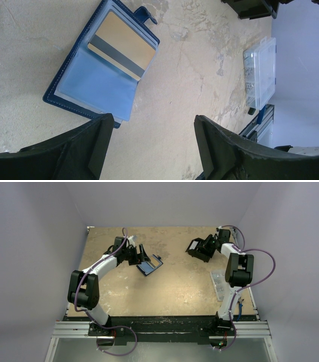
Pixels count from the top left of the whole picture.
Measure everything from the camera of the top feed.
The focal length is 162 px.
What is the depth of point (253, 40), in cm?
50.8
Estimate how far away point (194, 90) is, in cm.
35.7
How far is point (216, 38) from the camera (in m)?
0.38
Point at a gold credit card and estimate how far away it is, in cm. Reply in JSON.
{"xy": [122, 51], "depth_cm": 21.7}
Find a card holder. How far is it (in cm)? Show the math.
Position in the image: (97, 82)
Opposite edges: (73, 45), (143, 74)
Apparent size = √((143 - 73)² + (74 - 45)²) = 76 px
Physical size ≈ 9.8 cm
Depth = focal length × physical size / apparent size = 162 × 9.8 / 76 = 20.9 cm
